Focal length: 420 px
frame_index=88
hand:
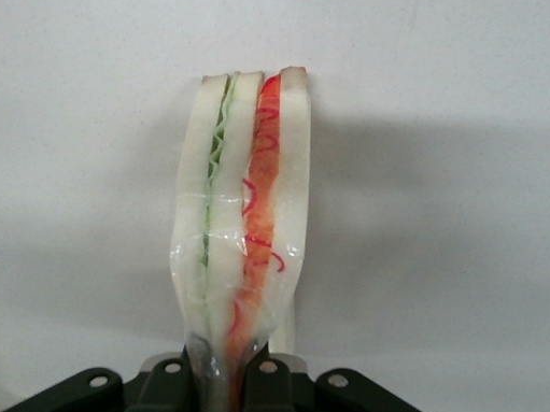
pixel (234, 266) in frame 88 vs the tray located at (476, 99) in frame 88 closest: pixel (234, 266) in frame 88
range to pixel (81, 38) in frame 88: 18.4 centimeters
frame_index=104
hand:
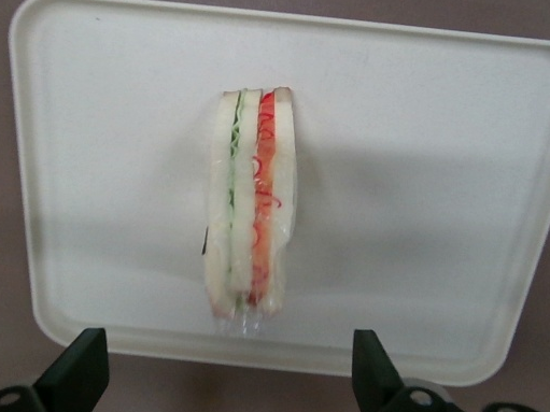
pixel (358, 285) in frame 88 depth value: 22.3 centimeters
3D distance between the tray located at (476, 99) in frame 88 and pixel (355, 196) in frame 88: 6.9 centimeters
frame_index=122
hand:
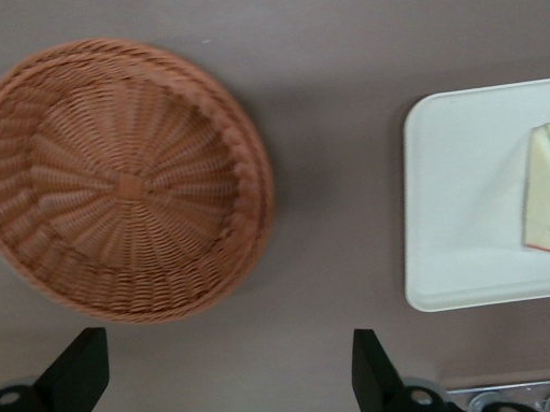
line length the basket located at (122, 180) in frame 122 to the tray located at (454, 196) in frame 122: 36.3 centimeters
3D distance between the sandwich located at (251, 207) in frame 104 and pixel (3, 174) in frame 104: 20.7 centimeters
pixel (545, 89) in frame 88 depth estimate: 18.8 centimeters
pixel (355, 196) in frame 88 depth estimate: 20.7 centimeters
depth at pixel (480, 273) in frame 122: 51.0 centimeters
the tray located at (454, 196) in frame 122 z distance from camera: 46.9 centimeters
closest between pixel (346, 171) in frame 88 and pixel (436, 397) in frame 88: pixel (346, 171) in frame 88
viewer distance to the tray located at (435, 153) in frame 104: 29.0 centimeters
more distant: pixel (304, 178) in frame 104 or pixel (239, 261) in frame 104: pixel (304, 178) in frame 104
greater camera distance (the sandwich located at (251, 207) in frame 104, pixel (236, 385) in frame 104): pixel (236, 385) in frame 104
